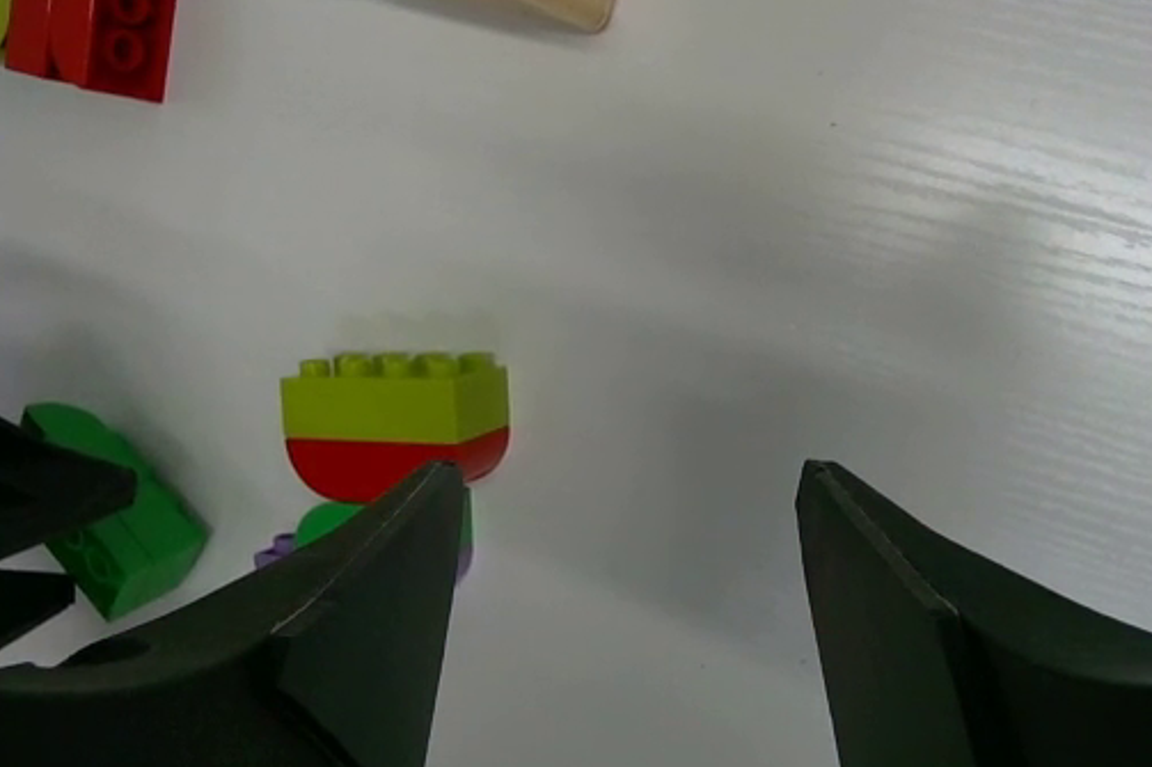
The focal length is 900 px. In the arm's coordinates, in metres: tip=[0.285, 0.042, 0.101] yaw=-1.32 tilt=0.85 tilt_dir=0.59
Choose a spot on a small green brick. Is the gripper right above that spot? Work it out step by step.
Small green brick: at (395, 397)
Going straight down, the gripper lands at: (775, 401)
Offset right in the image ≈ -0.107 m
Offset up in the image ≈ 0.002 m
Image right, in the arm's axes = (cos(yaw), sin(yaw)) = (cos(-1.32), sin(-1.32)) = (0.248, -0.969)
Image up, in the arm's axes = (-sin(yaw), cos(yaw)) = (0.969, 0.248)
Move = offset right × image right + offset up × image up = -0.107 × (0.248, -0.969) + 0.002 × (0.969, 0.248) = (-0.025, 0.104) m
Goal = tip + move = (0.285, 0.042) + (-0.025, 0.104) = (0.260, 0.146) m
Length of the move = √((-0.025)² + 0.104²) = 0.107 m
Lined up (within 0.02 m)? 0.107 ≥ 0.02, so no
